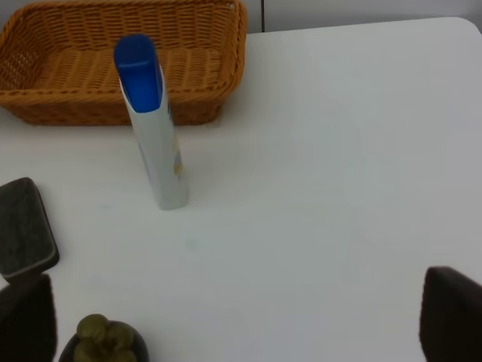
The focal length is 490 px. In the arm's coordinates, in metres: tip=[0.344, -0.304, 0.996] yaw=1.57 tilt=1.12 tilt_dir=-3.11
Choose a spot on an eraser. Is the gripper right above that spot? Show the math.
Eraser: at (20, 229)
Going straight down, the gripper lands: below the image
Error right in the image ~ -0.192 m
Error up in the image ~ 0.200 m
Image right, in the arm's axes = (cos(yaw), sin(yaw)) = (cos(1.57), sin(1.57)) = (0.001, 1.000)
Image up, in the arm's axes = (-sin(yaw), cos(yaw)) = (-1.000, 0.001)
Move = error right * image right + error up * image up = -0.192 * (0.001, 1.000) + 0.200 * (-1.000, 0.001) = (-0.200, -0.192) m
Target = tip + move = (0.344, -0.304) + (-0.200, -0.192) = (0.144, -0.496) m
Distance to move = sqrt((-0.200)**2 + (-0.192)**2) = 0.277 m
Lined up (within 0.02 m)? 0.277 >= 0.02, so no
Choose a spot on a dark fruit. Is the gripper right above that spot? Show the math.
Dark fruit: at (103, 338)
Going straight down, the gripper lands: below the image
Error right in the image ~ -0.089 m
Error up in the image ~ 0.076 m
Image right, in the arm's axes = (cos(yaw), sin(yaw)) = (cos(1.57), sin(1.57)) = (0.001, 1.000)
Image up, in the arm's axes = (-sin(yaw), cos(yaw)) = (-1.000, 0.001)
Move = error right * image right + error up * image up = -0.089 * (0.001, 1.000) + 0.076 * (-1.000, 0.001) = (-0.076, -0.089) m
Target = tip + move = (0.344, -0.304) + (-0.076, -0.089) = (0.268, -0.393) m
Distance to move = sqrt((-0.076)**2 + (-0.089)**2) = 0.117 m
Lined up (within 0.02 m)? 0.117 >= 0.02, so no
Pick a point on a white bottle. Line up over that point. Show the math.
White bottle: at (152, 124)
Going straight down, the gripper lands: below the image
Error right in the image ~ -0.061 m
Error up in the image ~ 0.223 m
Image right, in the arm's axes = (cos(yaw), sin(yaw)) = (cos(1.57), sin(1.57)) = (0.001, 1.000)
Image up, in the arm's axes = (-sin(yaw), cos(yaw)) = (-1.000, 0.001)
Move = error right * image right + error up * image up = -0.061 * (0.001, 1.000) + 0.223 * (-1.000, 0.001) = (-0.223, -0.061) m
Target = tip + move = (0.344, -0.304) + (-0.223, -0.061) = (0.121, -0.365) m
Distance to move = sqrt((-0.223)**2 + (-0.061)**2) = 0.231 m
Lined up to begin with (within 0.02 m)? 0.231 >= 0.02, so no
